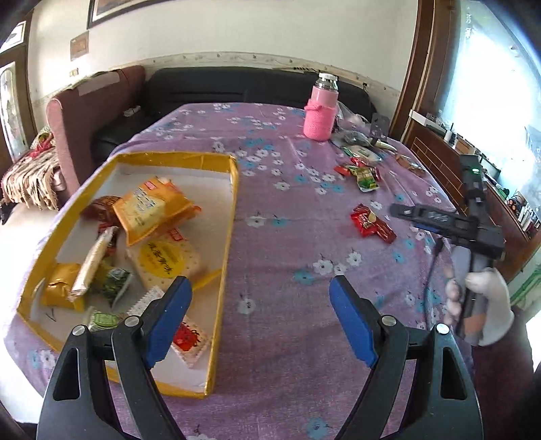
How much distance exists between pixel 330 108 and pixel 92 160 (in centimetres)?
143.6

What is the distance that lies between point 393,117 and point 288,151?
1.678 m

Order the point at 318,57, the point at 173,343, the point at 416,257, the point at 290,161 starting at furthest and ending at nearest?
the point at 318,57
the point at 290,161
the point at 416,257
the point at 173,343

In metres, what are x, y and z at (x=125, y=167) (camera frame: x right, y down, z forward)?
(-0.242, -0.098, 0.308)

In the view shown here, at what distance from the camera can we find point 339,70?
1316 millimetres

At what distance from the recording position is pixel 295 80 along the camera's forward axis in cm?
127.7

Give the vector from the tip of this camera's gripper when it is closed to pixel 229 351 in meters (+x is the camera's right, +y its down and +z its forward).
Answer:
(-0.027, 0.080, 0.029)

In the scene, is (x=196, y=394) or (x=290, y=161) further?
(x=290, y=161)

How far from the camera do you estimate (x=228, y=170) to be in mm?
328

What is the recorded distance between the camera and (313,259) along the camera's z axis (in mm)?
246

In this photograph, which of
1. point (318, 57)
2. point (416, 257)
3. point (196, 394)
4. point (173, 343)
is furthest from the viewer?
point (318, 57)

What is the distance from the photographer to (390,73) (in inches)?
49.33

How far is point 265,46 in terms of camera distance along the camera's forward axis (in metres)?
1.234

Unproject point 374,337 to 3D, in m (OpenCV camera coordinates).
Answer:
(0.043, 0.044, 0.061)

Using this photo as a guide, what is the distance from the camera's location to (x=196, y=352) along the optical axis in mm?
147

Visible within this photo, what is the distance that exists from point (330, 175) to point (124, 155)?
38.9 cm

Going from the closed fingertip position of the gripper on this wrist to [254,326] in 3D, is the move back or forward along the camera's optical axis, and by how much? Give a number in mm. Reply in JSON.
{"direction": "forward", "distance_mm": 49}

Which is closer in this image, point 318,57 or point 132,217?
point 132,217

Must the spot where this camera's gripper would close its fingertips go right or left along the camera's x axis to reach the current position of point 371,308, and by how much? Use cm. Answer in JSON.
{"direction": "right", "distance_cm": 5.0}

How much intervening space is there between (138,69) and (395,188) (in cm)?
196.2

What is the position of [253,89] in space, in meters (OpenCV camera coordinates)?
(-0.049, -0.964, 1.306)

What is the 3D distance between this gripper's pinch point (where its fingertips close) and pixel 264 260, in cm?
10.7

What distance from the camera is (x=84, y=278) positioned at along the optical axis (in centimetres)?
13.3

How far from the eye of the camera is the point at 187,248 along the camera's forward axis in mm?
211

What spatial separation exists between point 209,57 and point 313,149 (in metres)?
1.532

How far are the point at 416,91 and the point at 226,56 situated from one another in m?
1.571
